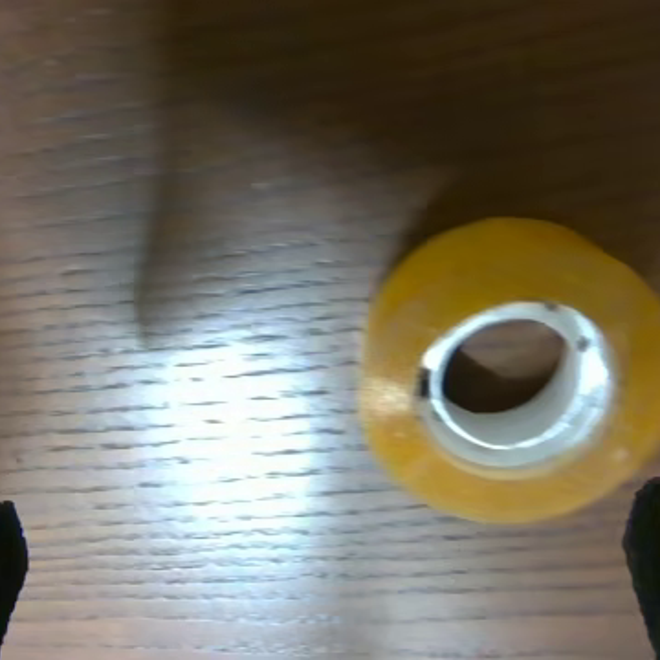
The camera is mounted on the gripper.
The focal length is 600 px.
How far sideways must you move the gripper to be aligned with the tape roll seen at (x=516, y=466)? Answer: I need to move sideways to line up with the tape roll, and the move is 0.040 m to the right.
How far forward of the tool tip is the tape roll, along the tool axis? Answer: Measured along the approach axis, the fingertips are short of the tape roll by 0.021 m.
